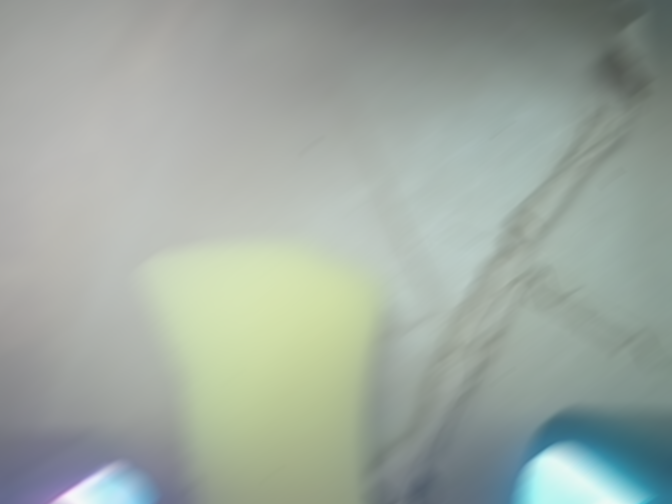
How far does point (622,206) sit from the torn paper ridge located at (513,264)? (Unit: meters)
approximately 0.027 meters
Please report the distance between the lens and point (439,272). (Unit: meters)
approximately 0.109 meters
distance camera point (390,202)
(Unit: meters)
approximately 0.112 meters
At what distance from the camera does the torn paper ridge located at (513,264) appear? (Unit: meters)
approximately 0.108 meters
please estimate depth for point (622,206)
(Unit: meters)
approximately 0.109 meters
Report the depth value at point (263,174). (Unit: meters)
approximately 0.114 meters
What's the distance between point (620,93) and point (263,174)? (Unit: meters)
approximately 0.080 meters
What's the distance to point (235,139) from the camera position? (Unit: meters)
approximately 0.115 meters
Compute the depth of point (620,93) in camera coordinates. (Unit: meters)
approximately 0.111 meters
